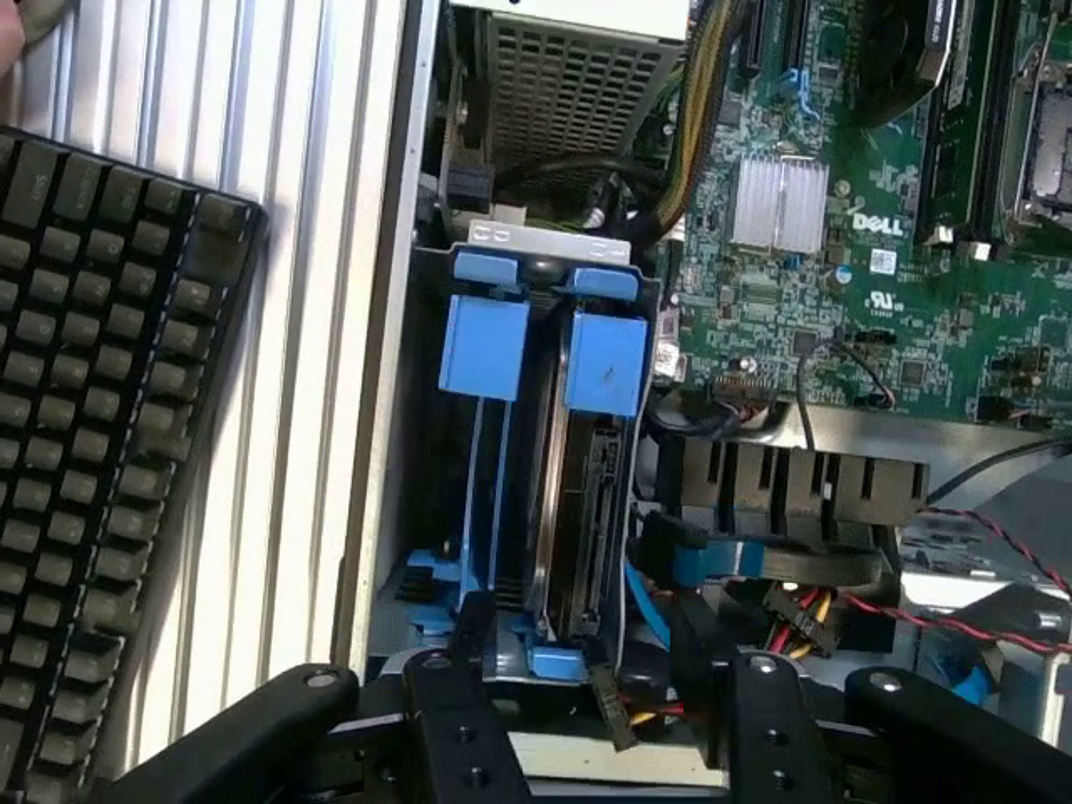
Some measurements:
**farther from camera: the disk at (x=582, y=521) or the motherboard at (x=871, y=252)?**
It would be the motherboard.

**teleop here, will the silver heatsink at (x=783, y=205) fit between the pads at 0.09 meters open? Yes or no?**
yes

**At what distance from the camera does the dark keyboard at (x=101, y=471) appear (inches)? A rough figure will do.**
The camera is 12 inches from the dark keyboard at (x=101, y=471).

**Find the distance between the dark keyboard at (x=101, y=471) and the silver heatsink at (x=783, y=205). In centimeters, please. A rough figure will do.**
It comes to 34 centimeters.

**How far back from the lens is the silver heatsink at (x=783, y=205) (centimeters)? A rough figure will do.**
32 centimeters from the camera.

